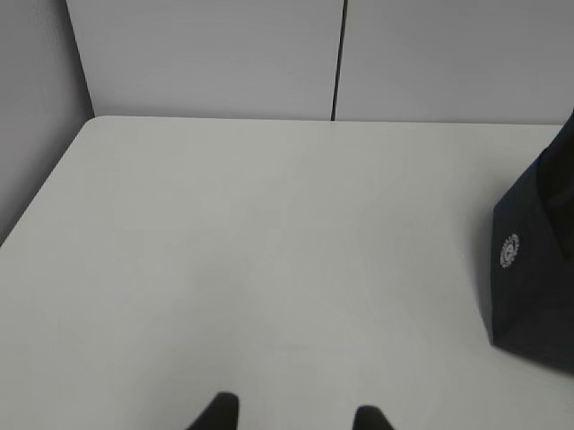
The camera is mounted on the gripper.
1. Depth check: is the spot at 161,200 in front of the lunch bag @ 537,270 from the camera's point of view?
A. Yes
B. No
B
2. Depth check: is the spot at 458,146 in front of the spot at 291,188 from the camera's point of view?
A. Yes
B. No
B
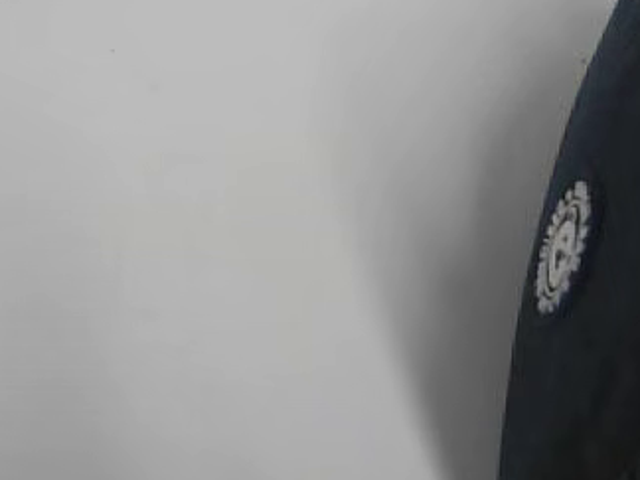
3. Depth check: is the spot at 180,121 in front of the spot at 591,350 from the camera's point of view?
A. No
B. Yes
A
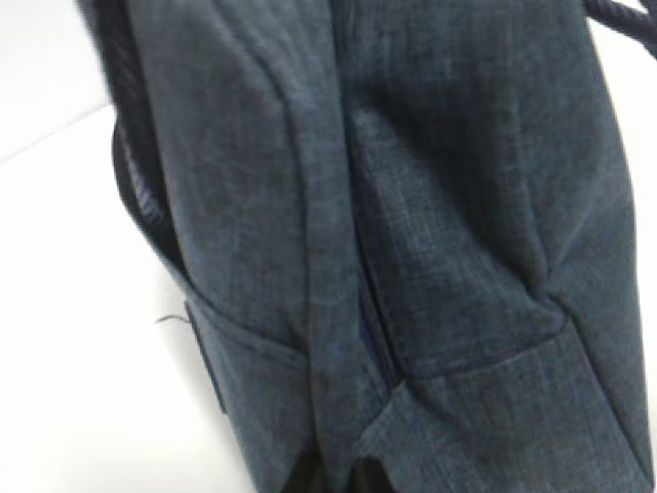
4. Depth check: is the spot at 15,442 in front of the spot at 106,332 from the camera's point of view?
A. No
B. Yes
B
